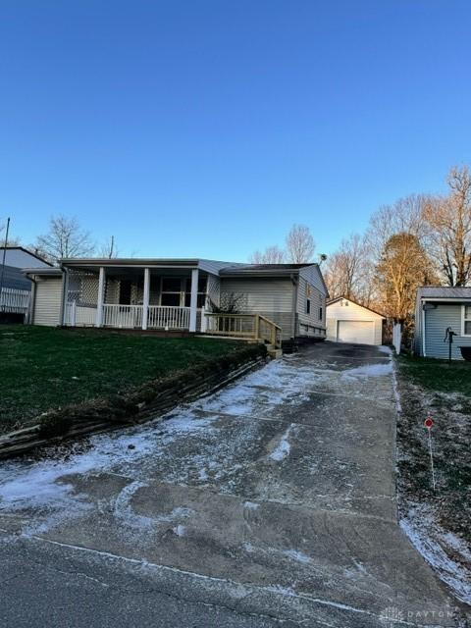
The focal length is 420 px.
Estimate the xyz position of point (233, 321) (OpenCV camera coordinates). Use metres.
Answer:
(-0.10, 0.29, 16.50)

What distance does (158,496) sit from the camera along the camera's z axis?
3.90 m

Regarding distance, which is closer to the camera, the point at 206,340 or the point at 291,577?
the point at 291,577

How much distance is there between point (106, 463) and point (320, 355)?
11.0 m

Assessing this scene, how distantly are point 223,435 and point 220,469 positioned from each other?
44.6 inches

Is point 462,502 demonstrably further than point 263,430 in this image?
No

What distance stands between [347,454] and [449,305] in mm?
13781

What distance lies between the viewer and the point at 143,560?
2.85 meters

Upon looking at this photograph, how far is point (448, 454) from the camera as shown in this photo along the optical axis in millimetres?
5223

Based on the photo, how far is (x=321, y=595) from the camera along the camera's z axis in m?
2.57

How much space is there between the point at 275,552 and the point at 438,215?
33.8 metres

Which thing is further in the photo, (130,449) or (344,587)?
(130,449)

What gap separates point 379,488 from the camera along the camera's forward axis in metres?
4.25

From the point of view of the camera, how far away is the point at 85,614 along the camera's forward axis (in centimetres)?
226

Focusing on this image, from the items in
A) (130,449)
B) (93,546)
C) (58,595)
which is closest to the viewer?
(58,595)

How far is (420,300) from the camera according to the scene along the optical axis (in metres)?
17.3

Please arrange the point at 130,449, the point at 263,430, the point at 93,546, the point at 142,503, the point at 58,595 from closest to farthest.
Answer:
the point at 58,595, the point at 93,546, the point at 142,503, the point at 130,449, the point at 263,430

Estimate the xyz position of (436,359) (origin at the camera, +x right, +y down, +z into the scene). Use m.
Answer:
(7.48, 1.70, 15.73)

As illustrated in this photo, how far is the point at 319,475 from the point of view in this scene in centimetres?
453

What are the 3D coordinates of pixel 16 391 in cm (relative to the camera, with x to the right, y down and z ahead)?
(-310, 109, 596)

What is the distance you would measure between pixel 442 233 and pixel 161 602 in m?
34.9

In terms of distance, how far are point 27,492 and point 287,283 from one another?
14147 millimetres

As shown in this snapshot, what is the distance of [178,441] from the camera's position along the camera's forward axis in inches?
215
